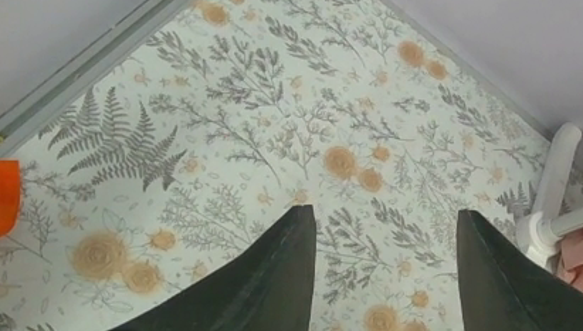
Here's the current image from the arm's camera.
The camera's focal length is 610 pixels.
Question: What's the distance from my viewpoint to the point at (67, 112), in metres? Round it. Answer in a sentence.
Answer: Relative to the camera, the point at (67, 112) sits at a depth of 0.63 m.

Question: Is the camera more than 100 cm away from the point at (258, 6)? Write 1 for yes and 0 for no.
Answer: 0

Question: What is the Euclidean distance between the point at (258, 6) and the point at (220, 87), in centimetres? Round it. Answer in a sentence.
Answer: The estimated distance from the point at (220, 87) to the point at (258, 6) is 13 cm.

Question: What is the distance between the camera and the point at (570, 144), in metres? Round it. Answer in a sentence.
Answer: In this image, the depth of the point at (570, 144) is roughly 0.80 m.

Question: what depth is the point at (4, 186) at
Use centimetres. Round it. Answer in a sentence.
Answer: The point at (4, 186) lies at roughly 57 cm from the camera.

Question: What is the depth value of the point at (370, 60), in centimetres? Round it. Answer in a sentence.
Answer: The camera sees the point at (370, 60) at a depth of 77 cm.

